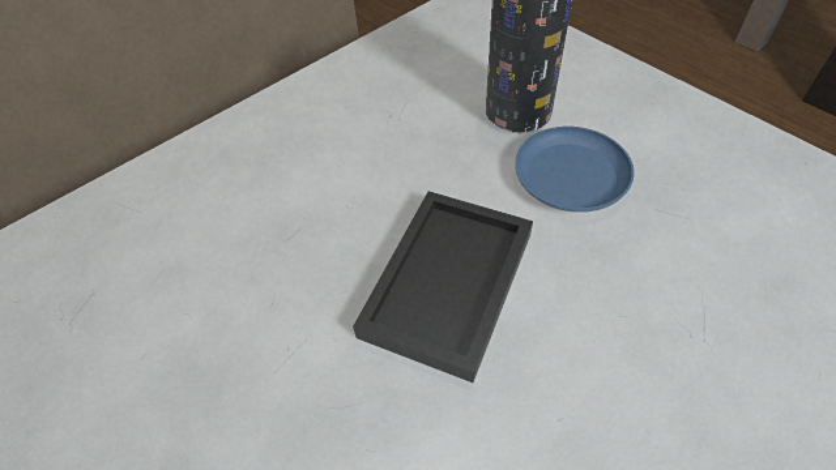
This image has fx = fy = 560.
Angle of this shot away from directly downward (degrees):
38
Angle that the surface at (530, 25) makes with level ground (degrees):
90
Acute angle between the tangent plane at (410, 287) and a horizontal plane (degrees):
0
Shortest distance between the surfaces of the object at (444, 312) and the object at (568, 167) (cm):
2.1
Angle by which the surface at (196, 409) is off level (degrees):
0
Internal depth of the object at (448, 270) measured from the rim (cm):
0.8
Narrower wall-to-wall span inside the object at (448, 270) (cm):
6.1
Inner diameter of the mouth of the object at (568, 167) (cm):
8.0
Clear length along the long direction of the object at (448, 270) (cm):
10.0
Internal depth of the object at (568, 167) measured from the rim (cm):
0.9
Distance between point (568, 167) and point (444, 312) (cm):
15.4
